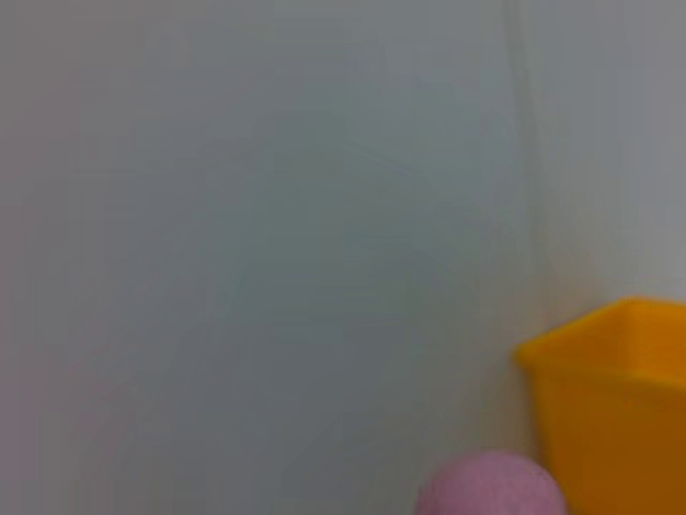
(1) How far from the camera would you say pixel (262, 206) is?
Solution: 31.6 centimeters from the camera.
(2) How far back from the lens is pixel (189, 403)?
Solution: It's roughly 29.3 centimeters from the lens.
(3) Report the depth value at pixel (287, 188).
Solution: I'd say 32.6 centimeters.
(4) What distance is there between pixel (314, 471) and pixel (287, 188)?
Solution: About 14.5 centimeters apart.
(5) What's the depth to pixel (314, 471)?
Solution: That's 33.6 centimeters.
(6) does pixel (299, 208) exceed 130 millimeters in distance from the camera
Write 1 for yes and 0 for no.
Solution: 1
